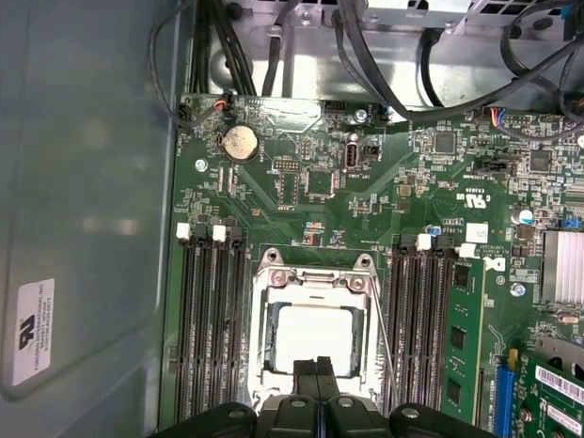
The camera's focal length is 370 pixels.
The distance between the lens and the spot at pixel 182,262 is 22.3 cm.
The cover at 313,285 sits 21.8 cm from the camera.
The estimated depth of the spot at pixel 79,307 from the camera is 13.9 cm.
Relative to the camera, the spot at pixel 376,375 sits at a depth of 21.9 cm.
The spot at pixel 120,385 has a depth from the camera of 17.9 cm.
